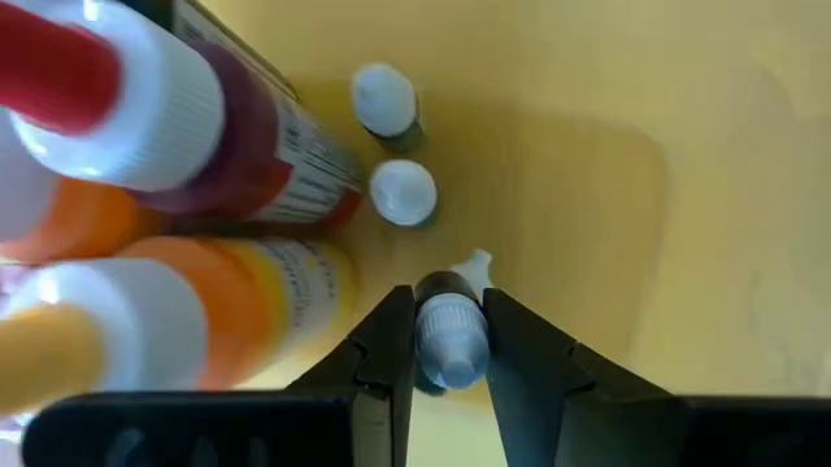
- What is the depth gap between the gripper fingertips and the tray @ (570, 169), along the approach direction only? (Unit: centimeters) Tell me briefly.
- 4.7cm in the pointing direction.
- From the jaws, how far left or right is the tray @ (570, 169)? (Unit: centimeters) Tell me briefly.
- Approximately 4.2cm to the right.
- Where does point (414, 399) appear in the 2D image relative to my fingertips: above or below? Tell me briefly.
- Point (414, 399) appears below the fingertips in the 2D image.
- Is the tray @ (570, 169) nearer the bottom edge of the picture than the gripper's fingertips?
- No.
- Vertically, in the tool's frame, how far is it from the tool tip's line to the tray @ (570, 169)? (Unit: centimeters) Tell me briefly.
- Move 2.8cm up.
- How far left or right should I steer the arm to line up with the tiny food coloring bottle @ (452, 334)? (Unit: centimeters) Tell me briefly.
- Should be 0.3cm to the left.
